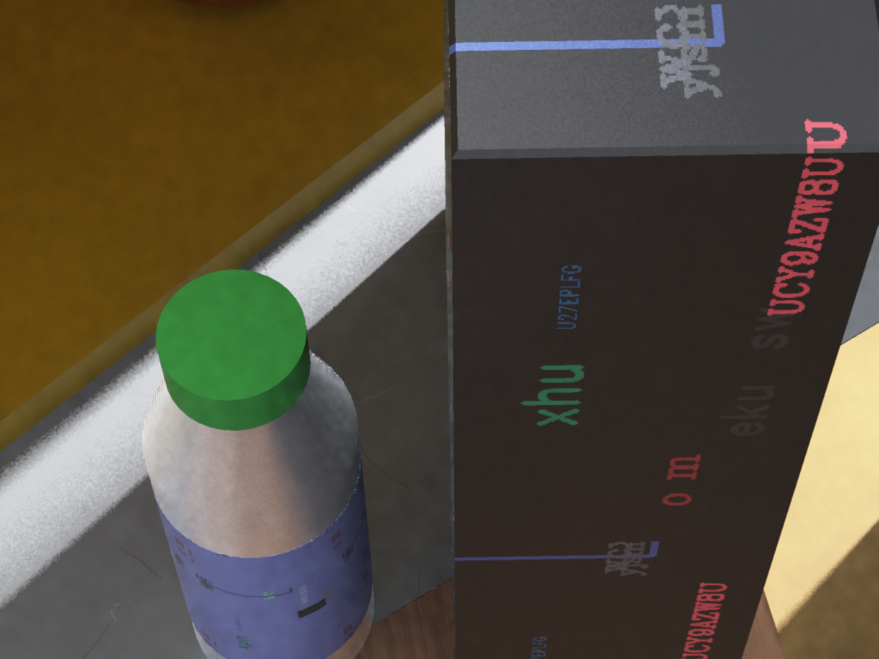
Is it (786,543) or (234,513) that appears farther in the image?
(786,543)

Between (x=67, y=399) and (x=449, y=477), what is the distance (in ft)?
0.35

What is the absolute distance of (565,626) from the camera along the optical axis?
37.9 cm

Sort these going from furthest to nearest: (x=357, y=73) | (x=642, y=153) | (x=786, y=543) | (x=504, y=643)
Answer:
(x=786, y=543) > (x=357, y=73) > (x=504, y=643) > (x=642, y=153)

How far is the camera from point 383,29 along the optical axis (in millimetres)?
616

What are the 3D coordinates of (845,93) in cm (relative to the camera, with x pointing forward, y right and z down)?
(25.3, 4.9, -2.8)

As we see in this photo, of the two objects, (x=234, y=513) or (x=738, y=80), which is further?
(x=234, y=513)

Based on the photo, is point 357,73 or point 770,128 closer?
point 770,128

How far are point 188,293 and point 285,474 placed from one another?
1.73 inches

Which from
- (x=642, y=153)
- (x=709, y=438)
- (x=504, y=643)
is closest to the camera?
(x=642, y=153)

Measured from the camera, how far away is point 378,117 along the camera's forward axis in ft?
1.97

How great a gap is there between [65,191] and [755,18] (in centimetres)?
35.9

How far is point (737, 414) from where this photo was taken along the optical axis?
1.010 feet

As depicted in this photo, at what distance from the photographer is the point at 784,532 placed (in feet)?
5.16

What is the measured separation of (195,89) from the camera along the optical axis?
0.61 meters

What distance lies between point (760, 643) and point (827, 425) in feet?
3.62

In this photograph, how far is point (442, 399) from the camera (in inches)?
22.43

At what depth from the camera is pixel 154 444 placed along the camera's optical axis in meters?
0.45

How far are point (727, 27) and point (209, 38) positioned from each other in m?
0.37

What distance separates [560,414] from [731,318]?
35mm

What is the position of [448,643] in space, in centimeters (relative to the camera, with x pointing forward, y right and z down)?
(53.6, 0.2, 8.0)

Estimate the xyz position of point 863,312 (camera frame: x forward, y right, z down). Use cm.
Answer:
(58.2, 11.7, -0.5)

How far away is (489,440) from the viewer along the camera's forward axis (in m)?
0.31
